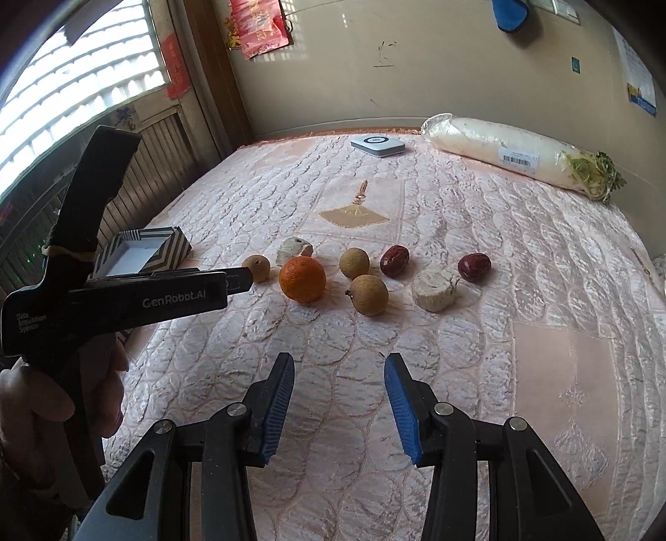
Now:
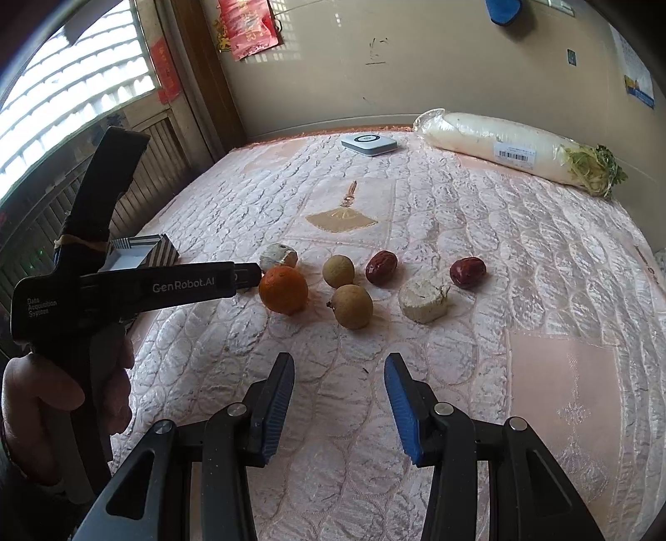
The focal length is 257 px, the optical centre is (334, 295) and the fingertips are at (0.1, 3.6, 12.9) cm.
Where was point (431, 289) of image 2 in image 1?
[442, 281]
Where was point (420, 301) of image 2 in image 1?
[432, 291]
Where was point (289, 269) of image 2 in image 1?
[309, 260]
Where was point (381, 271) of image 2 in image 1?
[394, 264]
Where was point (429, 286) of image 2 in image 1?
[440, 277]
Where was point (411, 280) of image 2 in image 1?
[423, 273]
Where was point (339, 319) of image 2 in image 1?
[357, 307]
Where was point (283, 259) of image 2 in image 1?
[301, 253]
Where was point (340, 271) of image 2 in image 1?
[356, 262]
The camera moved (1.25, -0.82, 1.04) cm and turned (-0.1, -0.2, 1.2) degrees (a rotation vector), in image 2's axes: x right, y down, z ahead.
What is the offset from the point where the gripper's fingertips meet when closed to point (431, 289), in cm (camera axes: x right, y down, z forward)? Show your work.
In image 1: (442, 281)
Lens distortion: too large to triangulate
Estimated depth ≈ 15.1 cm
Right of the camera ≈ 6.0 cm
Down from the camera ≈ -0.4 cm
Offset = (right, down, depth) - fingertips = (6.0, -0.4, 15.1) - (0.1, 3.6, 12.9) = (5.9, -4.0, 2.2) cm
Would the fingertips close on that exact spot? no
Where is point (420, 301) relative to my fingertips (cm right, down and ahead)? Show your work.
In image 1: (432, 291)
Lens distortion: too large to triangulate
Estimated depth ≈ 14.8 cm
Right of the camera ≈ 5.1 cm
Down from the camera ≈ 0.4 cm
Offset = (right, down, depth) - fingertips = (5.1, 0.4, 14.8) - (0.1, 3.6, 12.9) = (5.0, -3.2, 1.9) cm
Would the fingertips close on that exact spot? no
